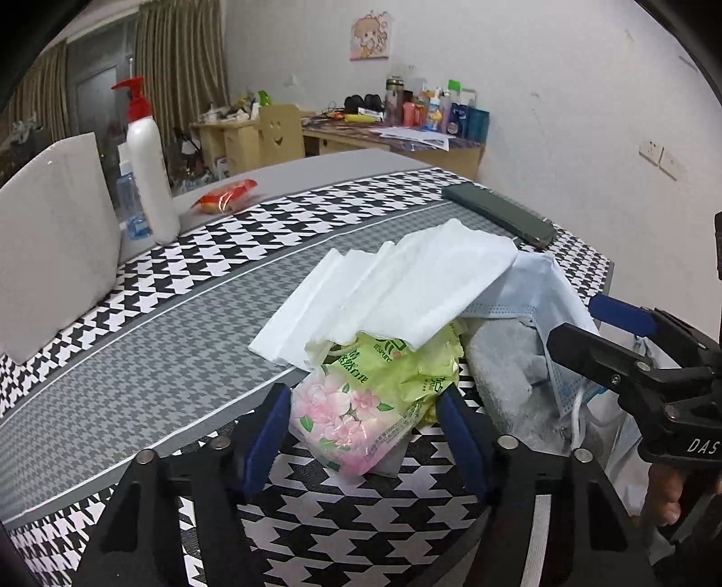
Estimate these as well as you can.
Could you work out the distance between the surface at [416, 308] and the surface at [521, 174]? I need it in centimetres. Approx. 110.0 cm
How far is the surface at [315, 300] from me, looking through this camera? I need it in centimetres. Approx. 18.7 cm
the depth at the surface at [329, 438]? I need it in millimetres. Approx. 100 mm
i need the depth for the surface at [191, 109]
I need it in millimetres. Approx. 2148 mm
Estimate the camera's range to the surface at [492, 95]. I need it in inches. Approx. 29.3 in
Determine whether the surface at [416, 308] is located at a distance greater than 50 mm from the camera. Yes
